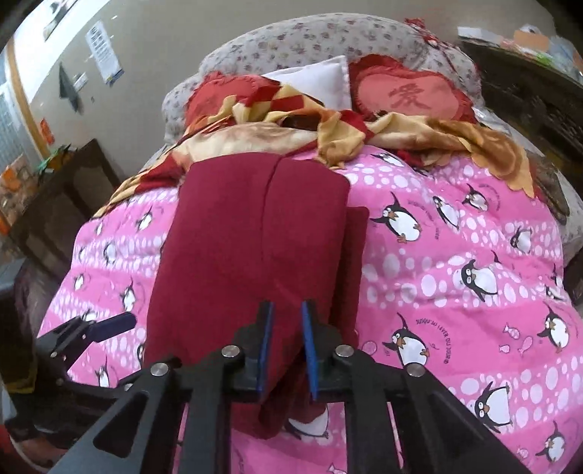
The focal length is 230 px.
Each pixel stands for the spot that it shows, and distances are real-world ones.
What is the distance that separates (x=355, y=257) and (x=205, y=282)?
125 mm

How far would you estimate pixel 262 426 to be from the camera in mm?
118

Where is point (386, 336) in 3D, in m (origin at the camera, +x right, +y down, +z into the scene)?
(0.086, 0.088, 0.184)

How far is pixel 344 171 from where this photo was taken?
0.280 metres

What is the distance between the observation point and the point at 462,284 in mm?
177

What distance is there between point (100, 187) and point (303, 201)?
216.1 centimetres

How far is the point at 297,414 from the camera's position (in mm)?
144

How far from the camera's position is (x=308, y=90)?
60.8cm

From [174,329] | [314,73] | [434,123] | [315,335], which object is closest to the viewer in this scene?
[315,335]

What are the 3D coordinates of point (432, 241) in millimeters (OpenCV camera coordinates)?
(143, 4, 206)

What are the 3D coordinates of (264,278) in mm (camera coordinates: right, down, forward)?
(-20, 30, 167)

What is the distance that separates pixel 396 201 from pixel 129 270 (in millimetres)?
399

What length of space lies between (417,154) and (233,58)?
2.468 ft

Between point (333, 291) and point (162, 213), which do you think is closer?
point (333, 291)

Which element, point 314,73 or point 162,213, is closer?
point 162,213

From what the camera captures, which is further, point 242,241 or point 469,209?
point 469,209

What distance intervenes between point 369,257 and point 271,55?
809 millimetres

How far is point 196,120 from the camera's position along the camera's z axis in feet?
1.916

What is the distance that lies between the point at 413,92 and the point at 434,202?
52.5cm

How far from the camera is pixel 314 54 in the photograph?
0.624 metres

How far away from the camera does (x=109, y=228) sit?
0.369 meters

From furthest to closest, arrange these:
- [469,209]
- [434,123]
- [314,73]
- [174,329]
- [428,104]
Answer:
1. [314,73]
2. [428,104]
3. [434,123]
4. [469,209]
5. [174,329]

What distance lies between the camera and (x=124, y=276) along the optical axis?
12.26 inches
